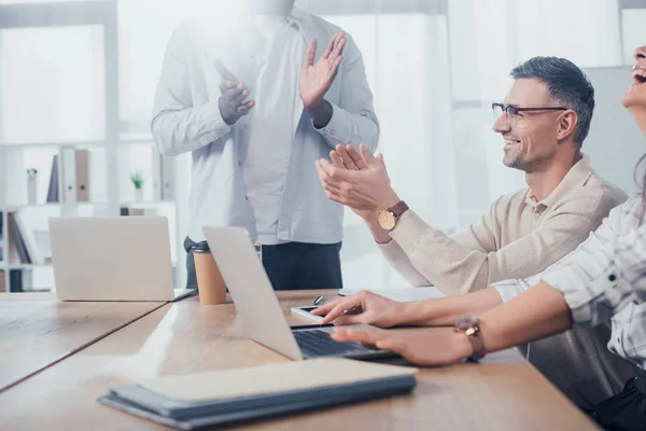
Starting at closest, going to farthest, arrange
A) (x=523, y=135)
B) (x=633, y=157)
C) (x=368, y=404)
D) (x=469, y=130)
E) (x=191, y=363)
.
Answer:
(x=368, y=404), (x=191, y=363), (x=523, y=135), (x=633, y=157), (x=469, y=130)

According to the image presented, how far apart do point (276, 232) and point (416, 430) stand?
1737 mm

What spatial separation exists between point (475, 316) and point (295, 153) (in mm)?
1502

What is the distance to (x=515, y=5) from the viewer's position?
14.9ft

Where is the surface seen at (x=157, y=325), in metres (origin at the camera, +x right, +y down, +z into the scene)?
(-0.31, 0.21, 1.35)

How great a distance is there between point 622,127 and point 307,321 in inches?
112

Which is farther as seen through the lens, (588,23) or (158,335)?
(588,23)

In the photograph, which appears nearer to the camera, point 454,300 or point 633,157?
point 454,300

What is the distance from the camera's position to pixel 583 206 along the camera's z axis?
160 cm

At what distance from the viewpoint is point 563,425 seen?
2.21 feet

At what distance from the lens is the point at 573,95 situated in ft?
5.97

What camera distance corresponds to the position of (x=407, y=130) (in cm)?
452

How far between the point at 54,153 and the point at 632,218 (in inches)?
161

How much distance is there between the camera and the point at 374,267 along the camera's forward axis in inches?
179

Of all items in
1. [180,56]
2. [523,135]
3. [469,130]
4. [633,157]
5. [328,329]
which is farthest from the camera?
[469,130]

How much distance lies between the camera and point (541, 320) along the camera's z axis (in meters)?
0.98

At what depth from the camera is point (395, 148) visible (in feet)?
14.8

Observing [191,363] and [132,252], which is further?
[132,252]

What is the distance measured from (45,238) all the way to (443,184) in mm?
2630

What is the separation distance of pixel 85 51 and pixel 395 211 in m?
3.72

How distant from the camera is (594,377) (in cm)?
143

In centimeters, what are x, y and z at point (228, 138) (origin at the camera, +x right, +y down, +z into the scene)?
(-31, -26, 237)

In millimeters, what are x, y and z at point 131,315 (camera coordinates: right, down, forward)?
(-401, 209, 1499)
